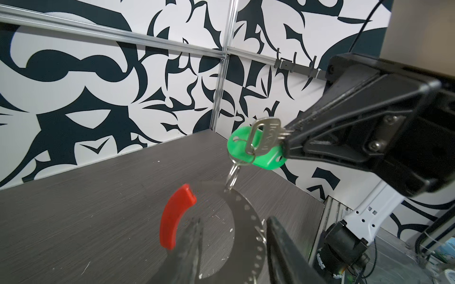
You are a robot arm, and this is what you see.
<question>Relative to the claw's center line in the wrist camera, how far up or down is the green-tag key @ 268,137? Tell me briefly.</question>
<answer>0.044 m up in the tool frame.</answer>
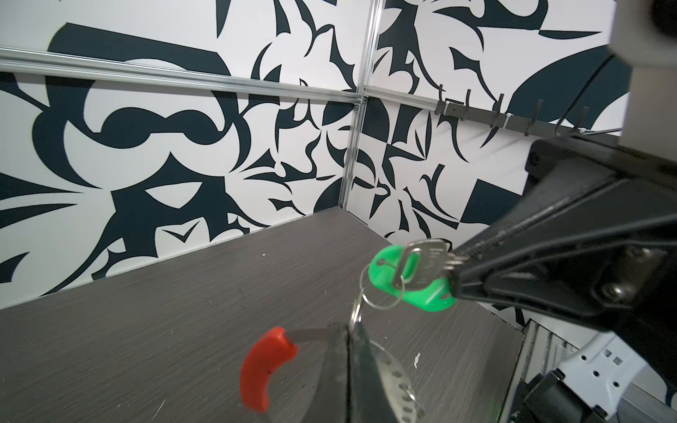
<question>Relative to the claw's center line in the wrist camera, how far up or down is the silver key @ 421,263? Tell me briefly.</question>
<answer>0.023 m up in the tool frame.</answer>
